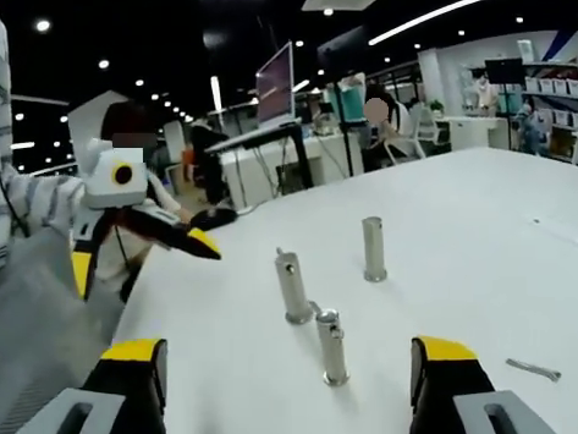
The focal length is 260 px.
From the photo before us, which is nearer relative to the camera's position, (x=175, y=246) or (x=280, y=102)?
(x=175, y=246)

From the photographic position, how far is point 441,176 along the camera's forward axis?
21.33 inches

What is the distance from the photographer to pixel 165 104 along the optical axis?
4800 millimetres

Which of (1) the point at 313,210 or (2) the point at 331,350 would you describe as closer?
(2) the point at 331,350

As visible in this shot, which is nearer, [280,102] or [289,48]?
[289,48]

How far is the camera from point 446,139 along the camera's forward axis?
291.2cm

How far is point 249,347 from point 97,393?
0.146 m

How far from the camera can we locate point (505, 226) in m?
0.275

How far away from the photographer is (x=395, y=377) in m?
0.145

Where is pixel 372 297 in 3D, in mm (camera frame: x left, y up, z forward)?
(-80, -77, 233)

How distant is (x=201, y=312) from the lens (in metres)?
0.265

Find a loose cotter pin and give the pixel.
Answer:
[534,369]

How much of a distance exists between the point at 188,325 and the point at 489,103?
4.350 m

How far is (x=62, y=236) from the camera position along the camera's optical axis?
0.260m

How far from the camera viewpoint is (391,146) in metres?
2.139

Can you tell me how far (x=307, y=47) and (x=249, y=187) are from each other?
3.622m

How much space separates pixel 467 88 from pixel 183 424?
5.701 metres

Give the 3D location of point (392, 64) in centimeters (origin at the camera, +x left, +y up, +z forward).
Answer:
(-248.4, 365.0, 508.9)
